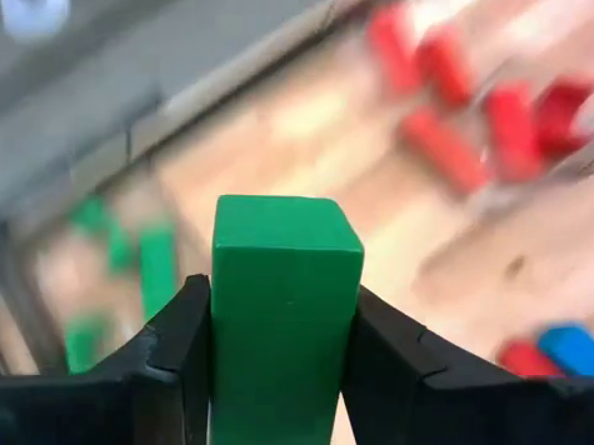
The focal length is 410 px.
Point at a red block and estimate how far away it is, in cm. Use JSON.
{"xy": [433, 139], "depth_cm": 36.1}
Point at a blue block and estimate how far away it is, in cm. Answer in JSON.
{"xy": [569, 345], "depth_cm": 29.3}
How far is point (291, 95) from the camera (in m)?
0.41
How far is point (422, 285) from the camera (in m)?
0.34
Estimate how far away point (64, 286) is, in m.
0.39
